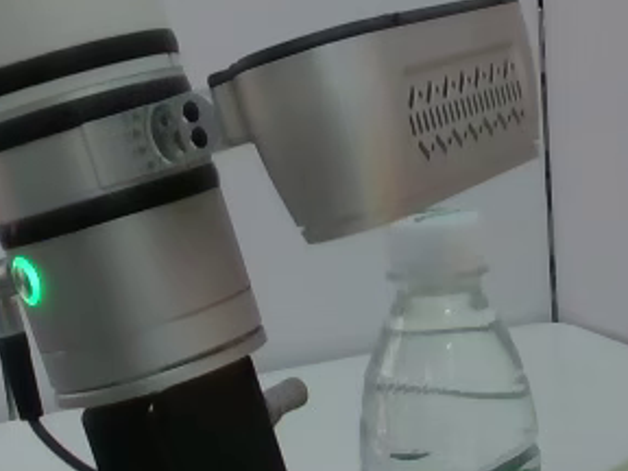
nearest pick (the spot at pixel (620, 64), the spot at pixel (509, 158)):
The spot at pixel (509, 158)
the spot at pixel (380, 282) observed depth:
36.5 inches
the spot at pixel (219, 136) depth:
12.2 inches
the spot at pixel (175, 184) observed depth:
11.8 inches
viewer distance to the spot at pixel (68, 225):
11.6 inches
